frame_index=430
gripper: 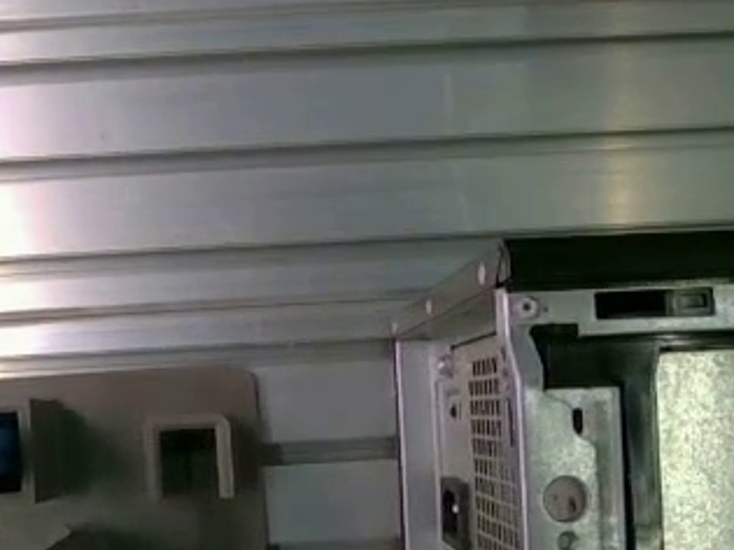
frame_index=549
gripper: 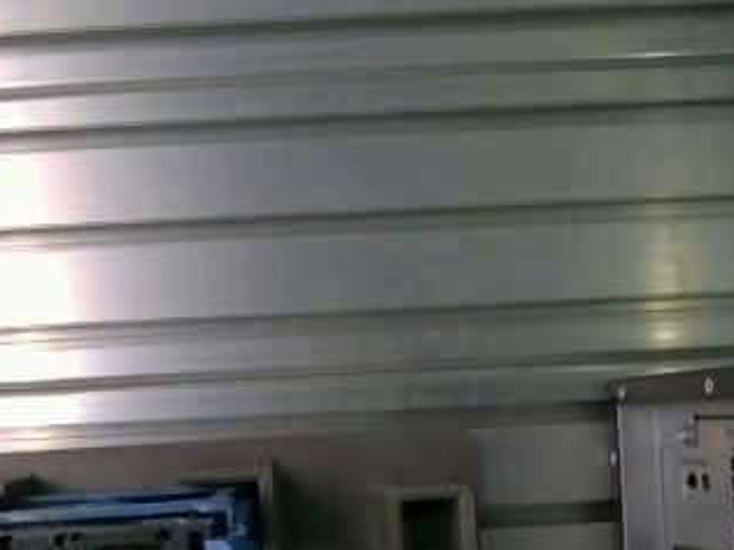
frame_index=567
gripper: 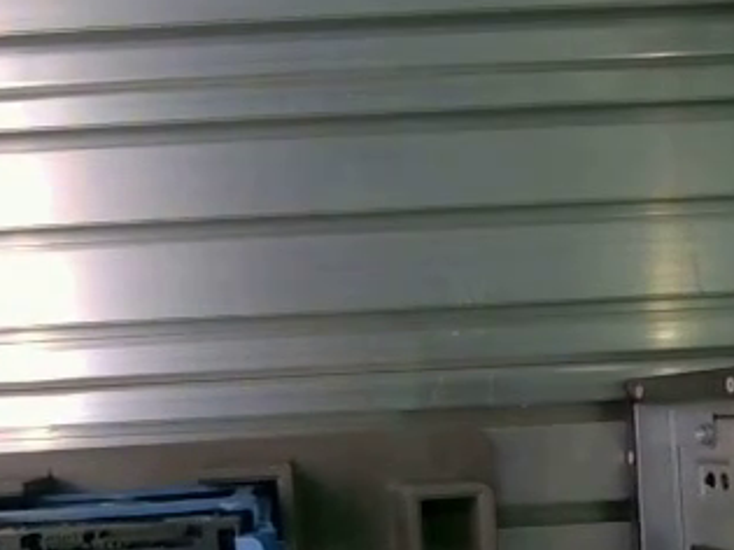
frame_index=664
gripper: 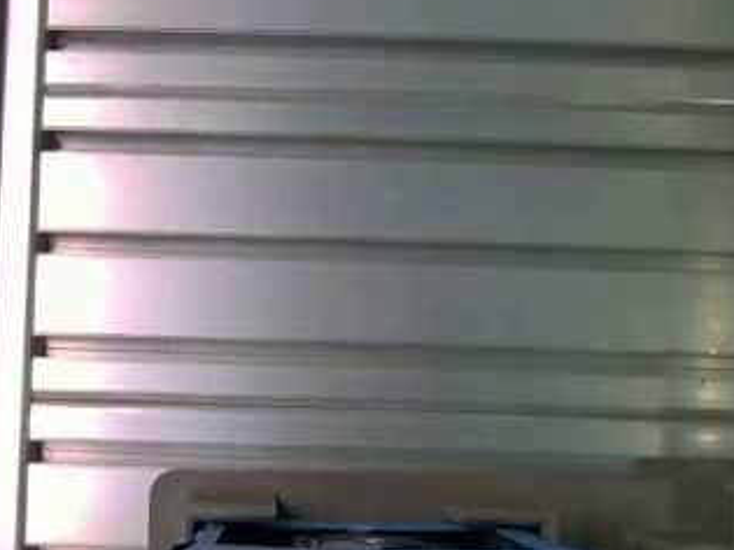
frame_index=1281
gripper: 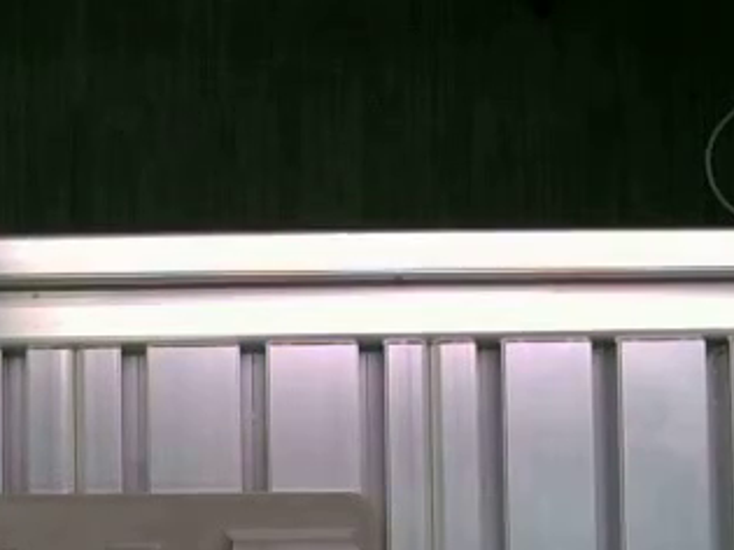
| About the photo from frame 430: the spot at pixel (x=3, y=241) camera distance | 36.1 cm |
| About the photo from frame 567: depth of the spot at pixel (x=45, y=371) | 35.3 cm |
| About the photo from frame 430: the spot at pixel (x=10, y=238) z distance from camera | 36.2 cm |
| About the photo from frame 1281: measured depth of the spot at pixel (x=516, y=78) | 123.2 cm |
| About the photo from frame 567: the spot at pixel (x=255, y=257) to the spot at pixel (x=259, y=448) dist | 7.6 cm |
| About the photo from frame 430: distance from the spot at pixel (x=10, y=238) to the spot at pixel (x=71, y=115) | 5.6 cm |
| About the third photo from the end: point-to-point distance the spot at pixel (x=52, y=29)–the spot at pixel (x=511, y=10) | 18.6 cm |
